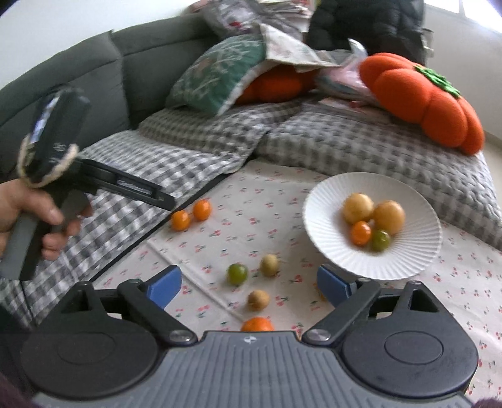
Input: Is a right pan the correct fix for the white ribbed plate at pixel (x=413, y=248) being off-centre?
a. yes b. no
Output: a
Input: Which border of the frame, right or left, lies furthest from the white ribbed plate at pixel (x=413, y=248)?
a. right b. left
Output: b
